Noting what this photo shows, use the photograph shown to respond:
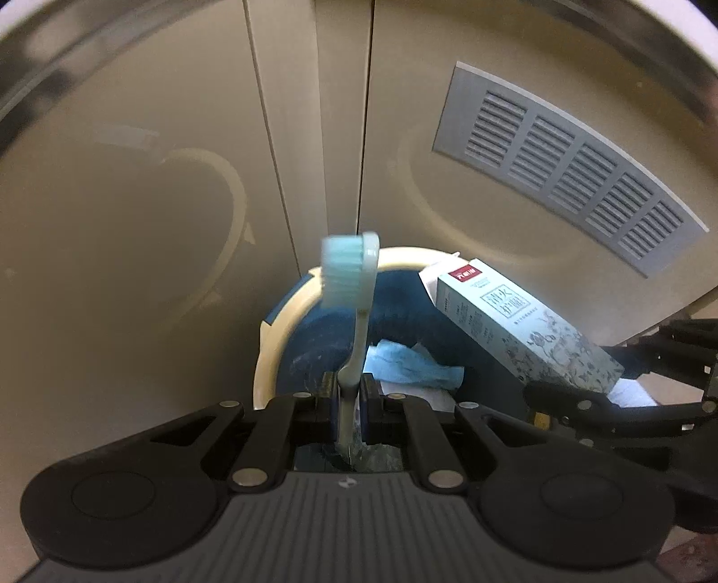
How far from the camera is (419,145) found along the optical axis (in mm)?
253

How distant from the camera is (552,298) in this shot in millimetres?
318

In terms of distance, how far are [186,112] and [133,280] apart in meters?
0.10

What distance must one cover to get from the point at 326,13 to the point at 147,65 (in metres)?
0.14

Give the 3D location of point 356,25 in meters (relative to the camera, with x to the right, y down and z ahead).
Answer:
(0.004, -0.193, 0.177)

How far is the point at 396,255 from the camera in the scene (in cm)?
31.8

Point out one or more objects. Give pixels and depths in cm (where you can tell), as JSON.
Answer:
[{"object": "box", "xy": [516, 328], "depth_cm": 16.3}, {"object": "pale toothbrush", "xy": [355, 305]}, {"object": "round bin", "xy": [278, 332], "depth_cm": 28.1}]

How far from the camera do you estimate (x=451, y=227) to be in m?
0.32

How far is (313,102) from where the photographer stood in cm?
25.0

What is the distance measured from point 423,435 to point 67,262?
0.17 m

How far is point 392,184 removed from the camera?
0.31 metres

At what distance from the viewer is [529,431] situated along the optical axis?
0.242ft

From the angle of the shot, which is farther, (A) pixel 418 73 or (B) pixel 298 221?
(B) pixel 298 221

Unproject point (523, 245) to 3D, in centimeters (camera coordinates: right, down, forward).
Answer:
(16.5, -5.1, 28.5)

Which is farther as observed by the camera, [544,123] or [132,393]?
[132,393]

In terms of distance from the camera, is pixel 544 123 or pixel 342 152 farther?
pixel 342 152

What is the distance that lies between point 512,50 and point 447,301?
17.0 cm

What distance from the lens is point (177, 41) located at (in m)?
0.11
